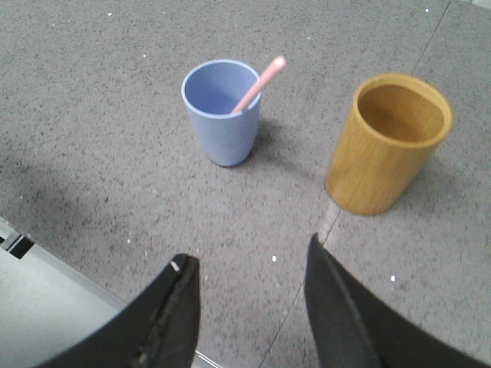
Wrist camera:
<question>Starting at the camera, which would the arm touch after the shorter straight move, the pale pink chopstick at (278,64) or the blue cup at (215,86)?</question>
<answer>the pale pink chopstick</answer>
<question>Suppose both were swapped for identical balls at the same spots. Which ball would appear larger, the blue cup at (215,86) or the pale pink chopstick at (278,64)?</question>
<answer>the pale pink chopstick</answer>
